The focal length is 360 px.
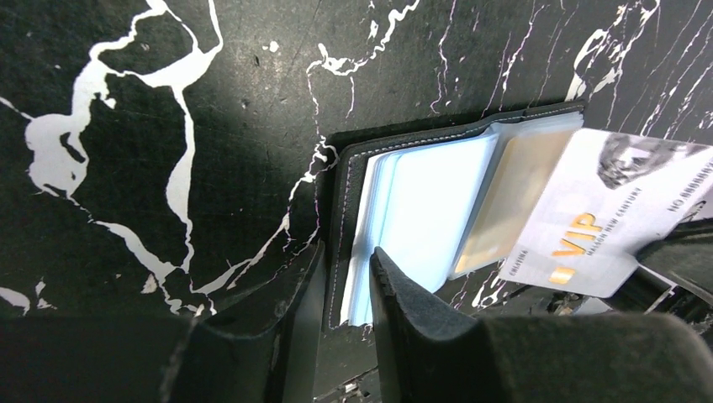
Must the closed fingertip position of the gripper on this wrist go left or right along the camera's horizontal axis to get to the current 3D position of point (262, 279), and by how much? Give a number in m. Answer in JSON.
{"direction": "left", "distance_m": 0.032}

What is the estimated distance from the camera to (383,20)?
10.8cm

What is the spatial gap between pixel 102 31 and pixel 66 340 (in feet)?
0.230

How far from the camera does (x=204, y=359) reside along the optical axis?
40 mm

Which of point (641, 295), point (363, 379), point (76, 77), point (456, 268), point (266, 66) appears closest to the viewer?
point (76, 77)

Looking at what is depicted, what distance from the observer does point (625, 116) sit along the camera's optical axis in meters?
0.244

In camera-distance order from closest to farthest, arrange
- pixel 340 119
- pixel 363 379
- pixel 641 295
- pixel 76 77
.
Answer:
pixel 76 77, pixel 340 119, pixel 363 379, pixel 641 295

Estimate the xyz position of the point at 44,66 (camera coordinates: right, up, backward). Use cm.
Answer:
(-6.2, 2.8, -7.3)

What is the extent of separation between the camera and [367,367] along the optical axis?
0.802 feet

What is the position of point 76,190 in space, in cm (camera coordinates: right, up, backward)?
(-6.8, 0.4, -8.9)

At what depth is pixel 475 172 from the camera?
0.164 meters

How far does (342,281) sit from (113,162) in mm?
100

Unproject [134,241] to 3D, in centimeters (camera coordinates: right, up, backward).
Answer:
(-6.3, -1.1, -10.5)

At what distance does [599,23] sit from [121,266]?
22.0 cm

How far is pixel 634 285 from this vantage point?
16.56 inches

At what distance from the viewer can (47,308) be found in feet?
0.335

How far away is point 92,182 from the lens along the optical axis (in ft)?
0.296

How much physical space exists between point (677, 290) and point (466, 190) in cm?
40.6

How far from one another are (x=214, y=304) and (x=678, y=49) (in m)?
0.309

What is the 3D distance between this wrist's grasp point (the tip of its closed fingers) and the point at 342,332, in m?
0.072

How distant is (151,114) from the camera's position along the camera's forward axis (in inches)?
3.50

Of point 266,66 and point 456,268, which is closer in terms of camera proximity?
point 266,66

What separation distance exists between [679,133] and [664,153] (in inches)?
11.06

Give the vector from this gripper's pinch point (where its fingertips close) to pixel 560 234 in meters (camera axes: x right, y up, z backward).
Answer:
(0.099, 0.004, -0.016)

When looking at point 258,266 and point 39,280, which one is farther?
point 258,266

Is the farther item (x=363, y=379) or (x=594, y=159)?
(x=363, y=379)

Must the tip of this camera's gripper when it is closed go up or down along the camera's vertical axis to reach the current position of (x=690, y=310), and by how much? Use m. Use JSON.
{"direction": "down", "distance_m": 0.093}
